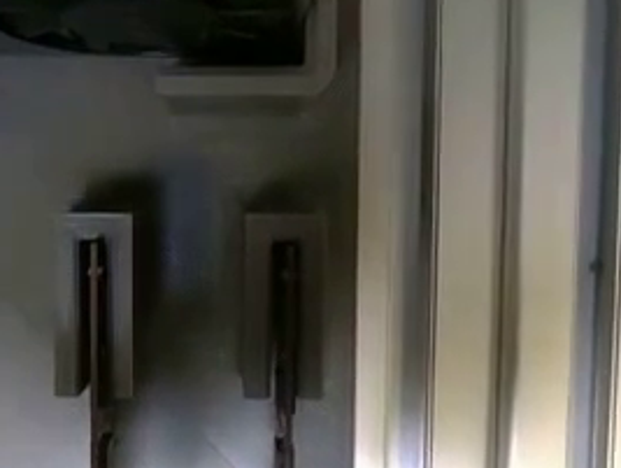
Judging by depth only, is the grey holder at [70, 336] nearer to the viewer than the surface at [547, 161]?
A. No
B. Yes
B

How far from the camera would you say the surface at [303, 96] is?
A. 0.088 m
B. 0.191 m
B

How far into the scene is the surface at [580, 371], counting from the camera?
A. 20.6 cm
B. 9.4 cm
A

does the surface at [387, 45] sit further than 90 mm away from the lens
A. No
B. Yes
B

